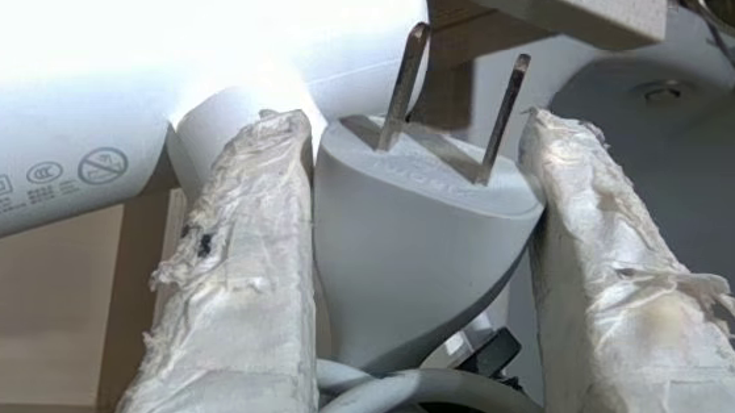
Range to the spot at [44, 259]? -> 86.0 cm
Please give distance of the spot at [99, 279] from the spot at [82, 321]. -> 4.7 cm
The spot at [49, 293] — depth? -> 86.1 cm
What's the camera depth reading for the spot at [90, 242]? -> 88.7 cm
Is the spot at [99, 279] nearer to the point the photo was taken from than the spot at [677, 134]? Answer yes or no. -> yes
